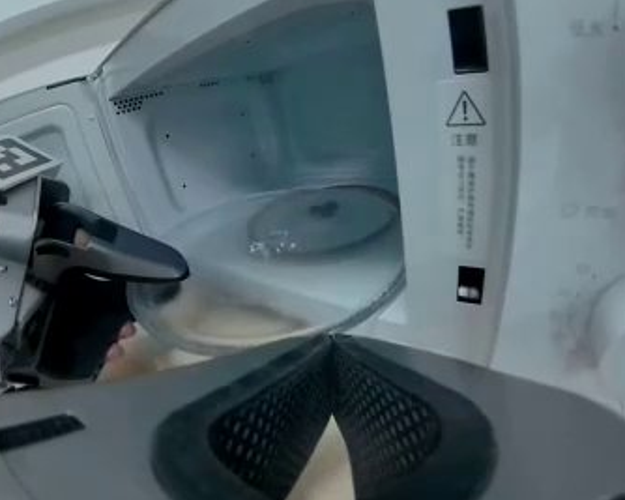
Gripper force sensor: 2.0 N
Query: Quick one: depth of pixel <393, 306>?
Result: 0.182m.
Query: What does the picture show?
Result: A gripper camera looks into an open white microwave, where a second gripper at the left is by a clear round glass plate.
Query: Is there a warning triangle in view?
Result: Yes, a triangle with an exclamation mark
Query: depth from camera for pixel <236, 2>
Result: Depth: 0.106m.
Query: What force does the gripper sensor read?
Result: The gripper force sensor reads 2.0 N.
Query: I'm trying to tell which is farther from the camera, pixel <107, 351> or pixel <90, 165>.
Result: Pixel <90, 165>, I'd say.
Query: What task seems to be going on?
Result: Handling a microwave's glass turntable plate
